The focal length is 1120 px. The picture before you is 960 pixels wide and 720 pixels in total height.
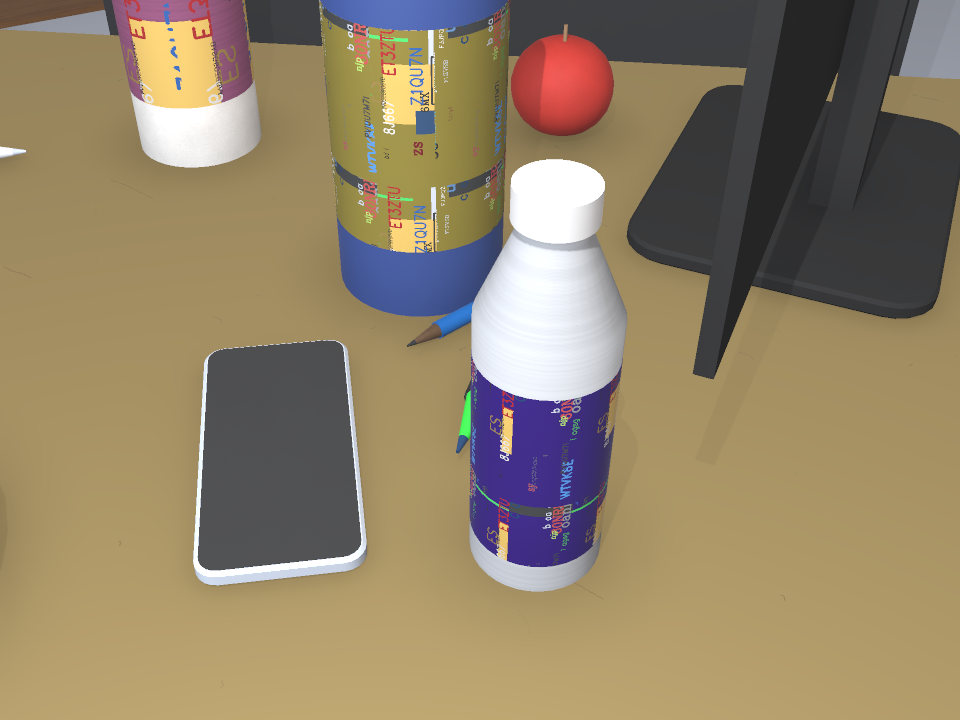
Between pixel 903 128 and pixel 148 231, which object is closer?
pixel 148 231

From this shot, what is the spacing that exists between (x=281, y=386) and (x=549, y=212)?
22.0 centimetres

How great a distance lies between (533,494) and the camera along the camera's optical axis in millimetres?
408

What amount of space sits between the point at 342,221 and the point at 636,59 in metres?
0.677

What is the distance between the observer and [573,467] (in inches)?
15.82

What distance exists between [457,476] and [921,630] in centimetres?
19.7

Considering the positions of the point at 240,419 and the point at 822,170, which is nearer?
the point at 240,419

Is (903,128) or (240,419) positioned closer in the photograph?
(240,419)

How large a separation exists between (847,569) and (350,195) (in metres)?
0.286

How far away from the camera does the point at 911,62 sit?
2.294m

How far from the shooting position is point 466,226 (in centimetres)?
55.3

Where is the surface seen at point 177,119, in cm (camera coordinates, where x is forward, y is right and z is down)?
(67.2, -18.2, -14.5)

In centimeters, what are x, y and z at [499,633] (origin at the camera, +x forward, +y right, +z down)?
(42.8, 0.7, 10.5)

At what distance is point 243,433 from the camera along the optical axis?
0.499m

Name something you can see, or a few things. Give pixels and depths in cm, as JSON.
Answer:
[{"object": "bottle", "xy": [545, 384], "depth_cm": 37.4}]

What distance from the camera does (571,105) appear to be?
0.692m

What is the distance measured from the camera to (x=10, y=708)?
0.401 meters

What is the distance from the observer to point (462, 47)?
1.614 ft
